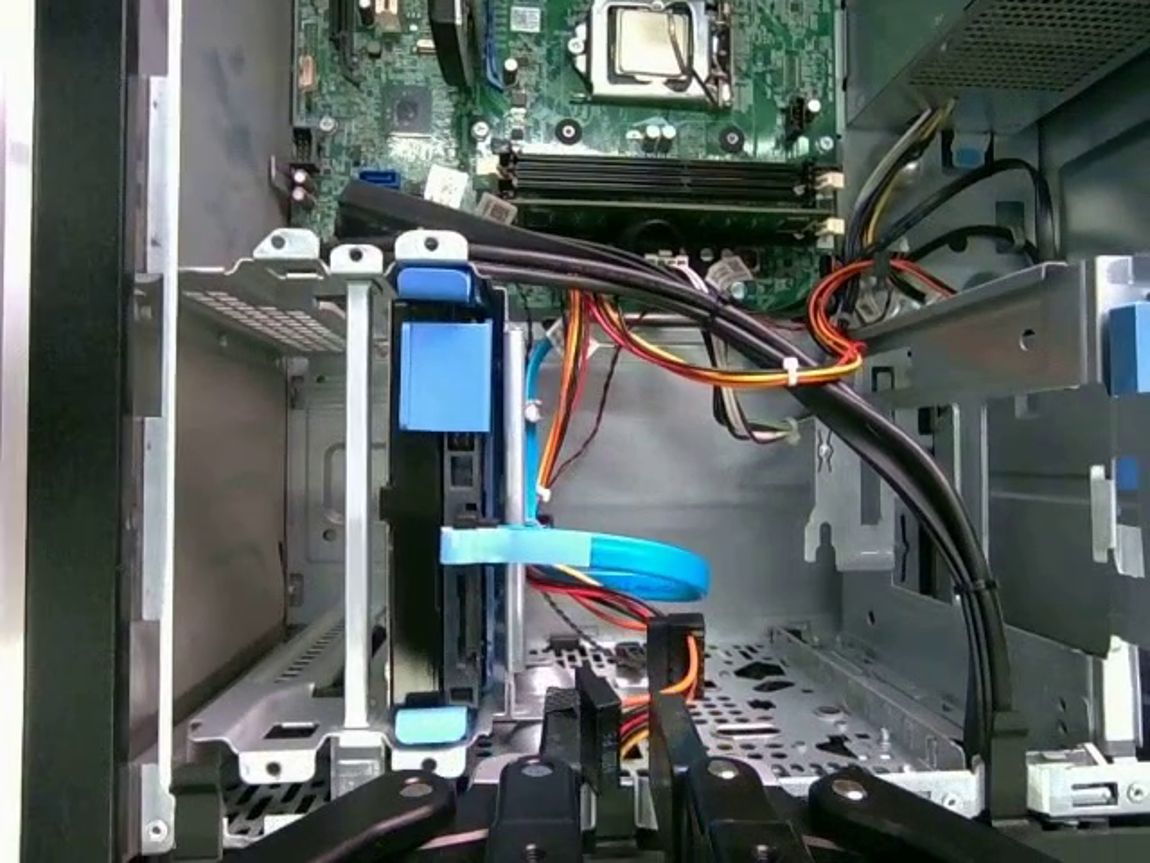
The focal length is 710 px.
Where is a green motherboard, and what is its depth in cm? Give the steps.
Pixel: (378, 108)
Edge pixels: (293, 117), (836, 117)
Size in the image = 836 - 293 = 543 px
True size ≈ 24.6 cm
Depth = focal length × true size / size in the image = 710 × 24.6 / 543 = 32.2 cm
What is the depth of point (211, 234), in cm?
22.8
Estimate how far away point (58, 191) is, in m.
0.15
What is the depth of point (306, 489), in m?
0.32
